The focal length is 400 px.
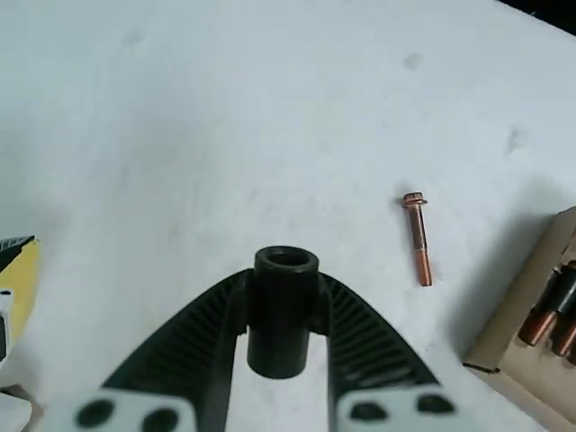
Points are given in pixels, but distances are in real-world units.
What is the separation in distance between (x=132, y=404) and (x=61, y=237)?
0.942 ft

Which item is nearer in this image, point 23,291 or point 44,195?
point 23,291

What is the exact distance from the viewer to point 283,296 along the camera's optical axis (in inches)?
4.66

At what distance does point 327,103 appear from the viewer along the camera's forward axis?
334 millimetres

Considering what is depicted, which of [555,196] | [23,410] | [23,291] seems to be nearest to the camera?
[23,291]

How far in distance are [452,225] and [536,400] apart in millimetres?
127

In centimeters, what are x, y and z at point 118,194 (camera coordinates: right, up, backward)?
(-14.2, 1.7, -32.3)

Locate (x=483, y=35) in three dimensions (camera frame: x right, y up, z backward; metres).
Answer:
(0.155, 0.151, -0.340)

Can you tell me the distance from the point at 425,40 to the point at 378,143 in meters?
0.100

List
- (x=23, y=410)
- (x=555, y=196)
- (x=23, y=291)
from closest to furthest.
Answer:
(x=23, y=291)
(x=23, y=410)
(x=555, y=196)

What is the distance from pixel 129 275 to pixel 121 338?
46 mm

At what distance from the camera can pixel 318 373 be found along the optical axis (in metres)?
0.298

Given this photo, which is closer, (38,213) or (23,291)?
(23,291)

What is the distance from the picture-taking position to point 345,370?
0.281 feet

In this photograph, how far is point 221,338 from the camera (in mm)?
97

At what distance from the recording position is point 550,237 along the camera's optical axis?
292 mm

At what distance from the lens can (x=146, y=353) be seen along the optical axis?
0.090 meters

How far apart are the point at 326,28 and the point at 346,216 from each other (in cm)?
16.4

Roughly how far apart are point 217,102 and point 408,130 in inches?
6.22

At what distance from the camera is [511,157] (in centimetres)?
32.0

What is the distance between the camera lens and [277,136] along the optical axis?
13.02 inches

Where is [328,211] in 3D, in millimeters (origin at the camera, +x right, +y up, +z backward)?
(25, 4, -318)

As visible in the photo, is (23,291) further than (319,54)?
No
